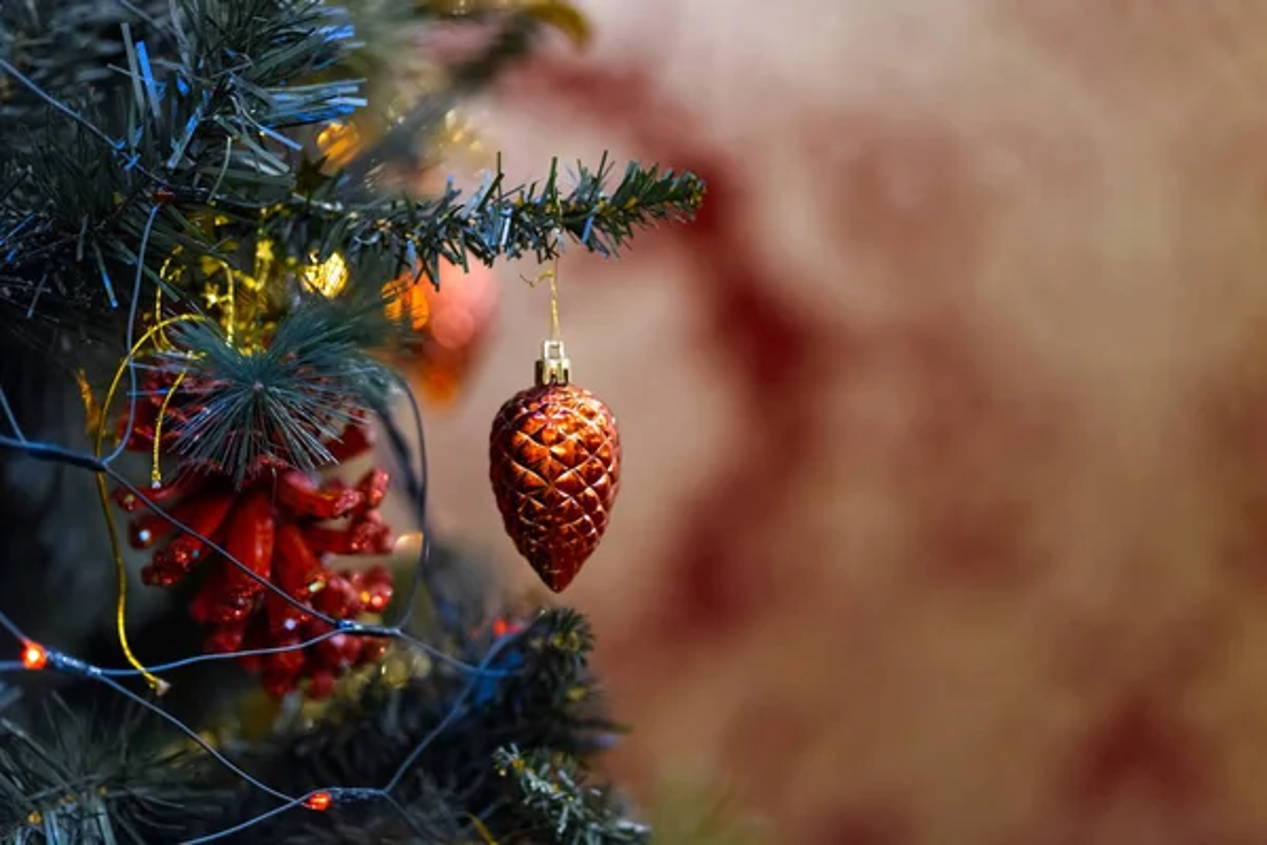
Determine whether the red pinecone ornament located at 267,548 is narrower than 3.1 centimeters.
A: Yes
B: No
B
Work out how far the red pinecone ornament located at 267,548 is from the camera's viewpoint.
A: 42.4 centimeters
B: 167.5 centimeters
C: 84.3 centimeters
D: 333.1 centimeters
A
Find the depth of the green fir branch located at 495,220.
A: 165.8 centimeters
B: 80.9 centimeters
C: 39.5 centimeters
C
